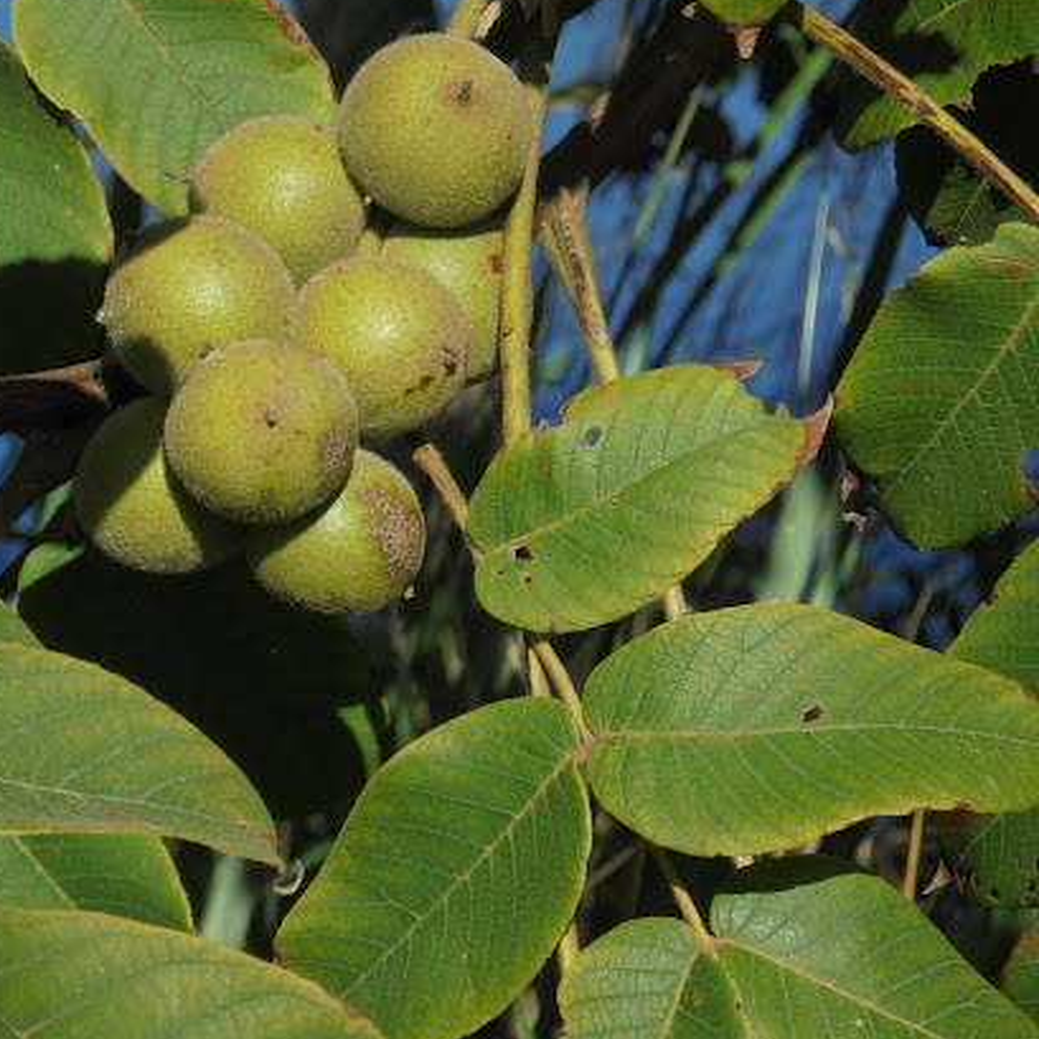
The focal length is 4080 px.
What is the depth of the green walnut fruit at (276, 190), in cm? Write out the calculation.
Edge pixels: (205, 150), (356, 253)
Real size ≈ 3.5 cm
Size in the image = √((356 − 205)² + (253 − 150)²) = 183 px
Distance = focal length × real size ÷ size in the image = 4080 × 3.5 ÷ 183 = 78.0 cm
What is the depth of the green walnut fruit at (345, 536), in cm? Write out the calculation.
Edge pixels: (273, 598), (407, 478)
Real size ≈ 3.4 cm
Size in the image = √((407 − 273)² + (598 − 478)²) = 180 px
Distance = focal length × real size ÷ size in the image = 4080 × 3.4 ÷ 180 = 77.1 cm
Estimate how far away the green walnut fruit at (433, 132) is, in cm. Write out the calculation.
Edge pixels: (333, 127), (534, 127)
Real size ≈ 3.8 cm
Size in the image = 534 − 333 = 201 px
Distance = focal length × real size ÷ size in the image = 4080 × 3.8 ÷ 201 = 77.1 cm
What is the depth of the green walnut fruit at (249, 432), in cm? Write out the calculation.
Edge pixels: (163, 432), (358, 432)
Real size ≈ 3.5 cm
Size in the image = 358 − 163 = 195 px
Distance = focal length × real size ÷ size in the image = 4080 × 3.5 ÷ 195 = 73.2 cm
